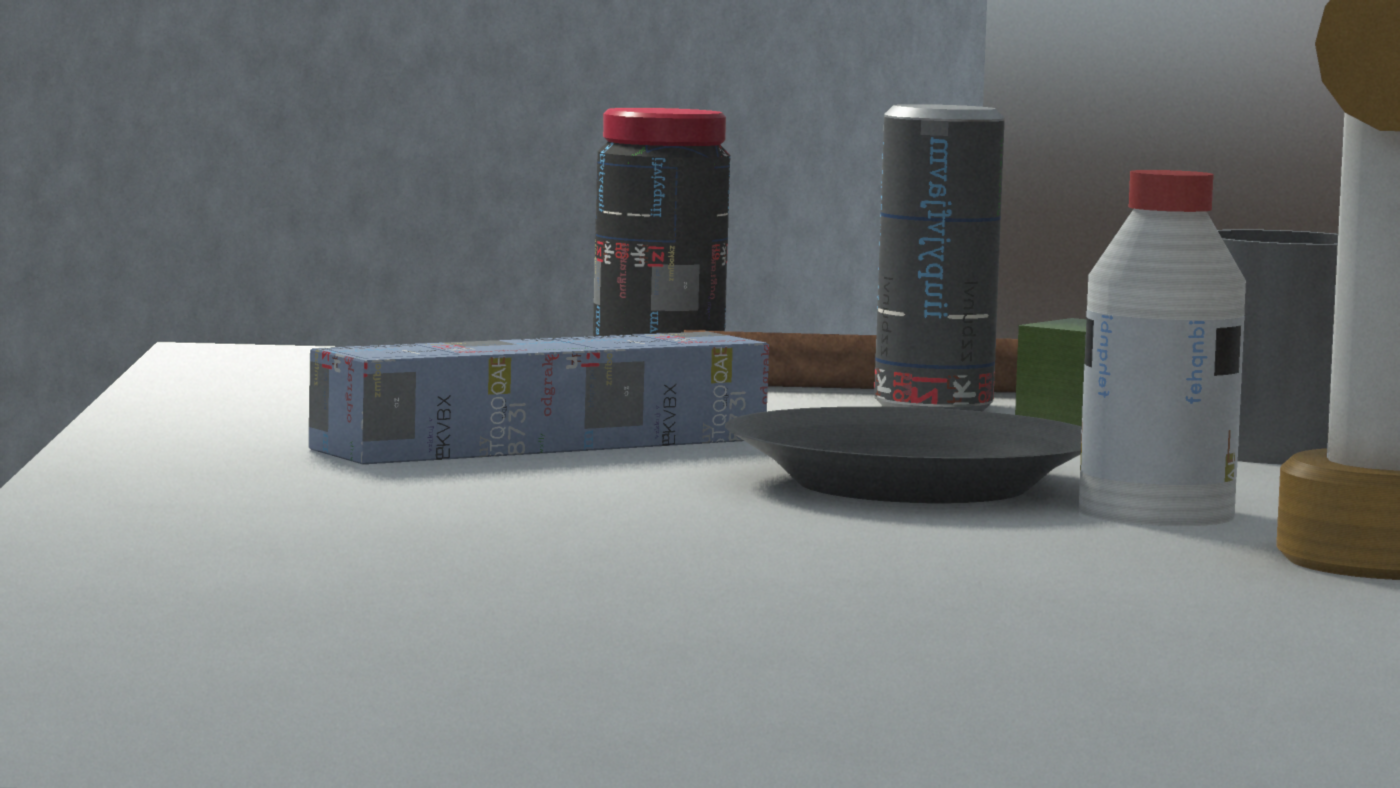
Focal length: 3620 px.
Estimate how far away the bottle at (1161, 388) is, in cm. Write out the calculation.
Real span ≈ 12.7 cm
Edge pixels: (1156, 525), (1171, 170)
Apparent span = √((1171 − 1156)² + (525 − 170)²) = 355 px
Depth = focal length × real span ÷ apparent span = 3620 × 12.7 ÷ 355 = 129.5 cm
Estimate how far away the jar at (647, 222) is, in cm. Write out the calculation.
Real span ≈ 6.2 cm
Edge pixels: (596, 221), (727, 224)
Apparent span = √((727 − 596)² + (224 − 221)²) = 131 px
Depth = focal length × real span ÷ apparent span = 3620 × 6.2 ÷ 131 = 171.3 cm
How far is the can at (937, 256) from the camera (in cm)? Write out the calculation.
Real span ≈ 5.2 cm
Edge pixels: (879, 254), (998, 259)
Apparent span = √((998 − 879)² + (259 − 254)²) = 119 px
Depth = focal length × real span ÷ apparent span = 3620 × 5.2 ÷ 119 = 158.2 cm
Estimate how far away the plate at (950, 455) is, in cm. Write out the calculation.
Real span ≈ 11.5 cm
Edge pixels: (761, 451), (1072, 458)
Apparent span = √((1072 − 761)² + (458 − 451)²) = 311 px
Depth = focal length × real span ÷ apparent span = 3620 × 11.5 ÷ 311 = 133.9 cm
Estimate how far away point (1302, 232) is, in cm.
152.0
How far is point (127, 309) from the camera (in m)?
5.007
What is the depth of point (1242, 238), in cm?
152.0
